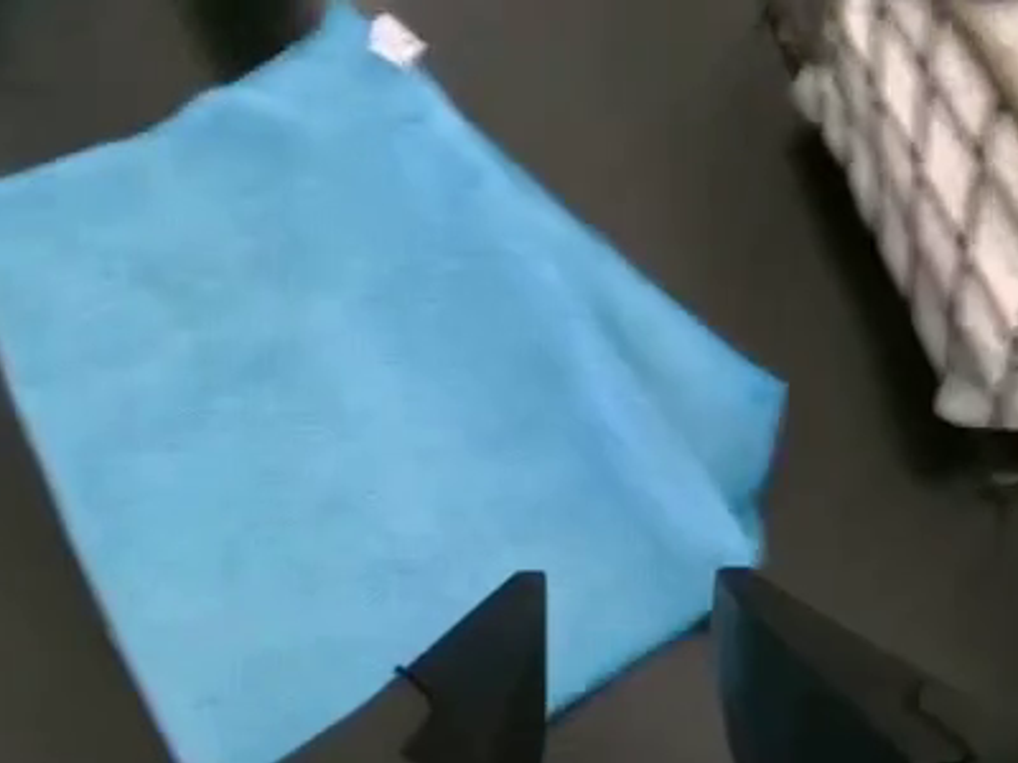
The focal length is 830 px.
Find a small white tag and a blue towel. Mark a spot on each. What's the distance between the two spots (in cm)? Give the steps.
Small white tag: at (395, 41), depth ≈ 35.7 cm
Blue towel: at (372, 398), depth ≈ 27.2 cm
Gap across the image ≈ 16.2 cm
Depth gap = 35.7 - 27.2 = 8.5 cm
Distance = √(gap across the image² + depth gap²) = √(16.2² + 8.5²) = 18.3 cm
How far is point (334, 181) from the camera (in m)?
0.325
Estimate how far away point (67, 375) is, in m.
0.294
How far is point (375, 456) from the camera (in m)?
0.261
